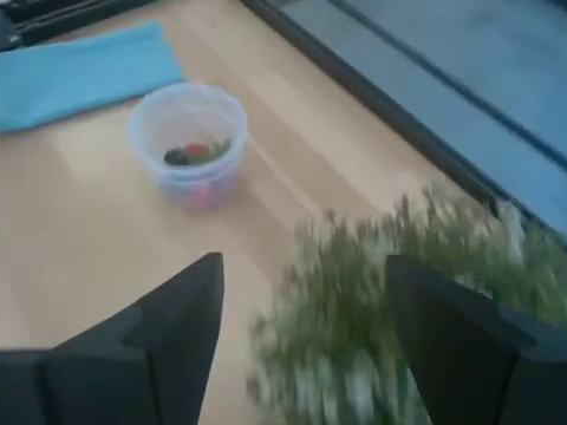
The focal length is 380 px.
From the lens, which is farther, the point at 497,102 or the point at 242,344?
the point at 497,102

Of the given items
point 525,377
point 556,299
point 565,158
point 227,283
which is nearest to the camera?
point 525,377

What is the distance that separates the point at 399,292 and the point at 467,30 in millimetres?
2536

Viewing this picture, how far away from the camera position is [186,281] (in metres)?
0.08

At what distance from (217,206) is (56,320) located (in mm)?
182

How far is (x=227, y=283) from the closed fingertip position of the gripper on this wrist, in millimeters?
264

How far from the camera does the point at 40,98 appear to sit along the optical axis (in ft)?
1.43

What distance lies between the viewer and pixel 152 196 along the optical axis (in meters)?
0.40

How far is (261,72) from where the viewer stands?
1.737 ft

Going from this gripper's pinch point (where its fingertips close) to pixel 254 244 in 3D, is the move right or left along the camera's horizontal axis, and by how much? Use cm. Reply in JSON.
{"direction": "left", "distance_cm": 3.8}

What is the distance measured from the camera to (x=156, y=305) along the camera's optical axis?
7.2cm

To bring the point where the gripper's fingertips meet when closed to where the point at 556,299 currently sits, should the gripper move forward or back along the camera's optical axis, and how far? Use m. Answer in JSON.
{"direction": "forward", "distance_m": 0.049}

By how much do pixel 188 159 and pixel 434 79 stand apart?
1841 millimetres

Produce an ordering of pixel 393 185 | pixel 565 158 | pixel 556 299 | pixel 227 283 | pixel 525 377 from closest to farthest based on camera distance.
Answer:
pixel 525 377
pixel 556 299
pixel 227 283
pixel 393 185
pixel 565 158

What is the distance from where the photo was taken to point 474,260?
0.17 m

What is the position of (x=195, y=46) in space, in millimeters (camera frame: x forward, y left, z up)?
(543, 127, 239)

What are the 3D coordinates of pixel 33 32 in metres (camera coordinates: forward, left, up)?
(0.490, 0.329, 0.237)

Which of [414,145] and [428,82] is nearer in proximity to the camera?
[414,145]

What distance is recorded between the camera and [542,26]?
2.26m

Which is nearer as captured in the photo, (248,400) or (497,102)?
(248,400)

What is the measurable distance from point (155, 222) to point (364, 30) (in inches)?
80.75

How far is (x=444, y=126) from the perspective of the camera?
5.701 ft

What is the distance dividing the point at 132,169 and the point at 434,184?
0.35m

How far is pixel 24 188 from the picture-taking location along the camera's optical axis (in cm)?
39.1

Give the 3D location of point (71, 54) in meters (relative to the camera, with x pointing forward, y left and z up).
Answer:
(0.481, 0.273, 0.203)

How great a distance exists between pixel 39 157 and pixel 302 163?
11.63 inches

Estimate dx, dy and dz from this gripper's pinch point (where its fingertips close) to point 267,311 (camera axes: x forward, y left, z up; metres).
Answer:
(0.242, 0.023, -0.073)
